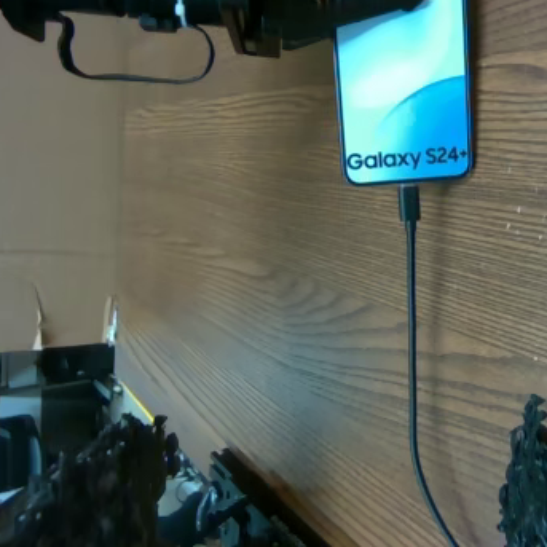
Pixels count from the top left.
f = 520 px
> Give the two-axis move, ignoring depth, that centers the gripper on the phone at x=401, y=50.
The in-plane displacement between the gripper axis and the phone at x=401, y=50 amounts to 3.2 centimeters to the right and 5.7 centimeters up.
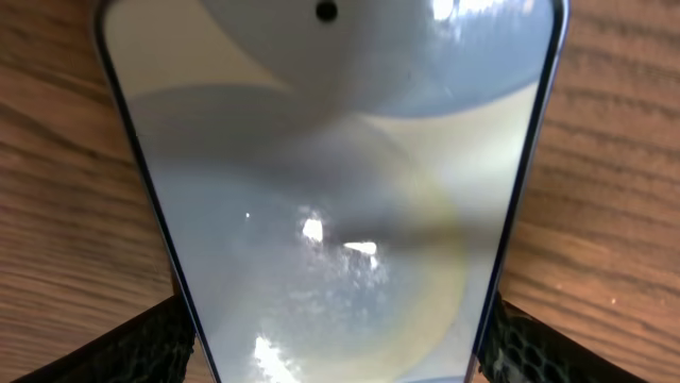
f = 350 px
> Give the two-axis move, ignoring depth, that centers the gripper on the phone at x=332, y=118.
The in-plane displacement between the gripper axis and the phone at x=332, y=118 amounts to 0.1 centimeters to the left and 5.5 centimeters up.
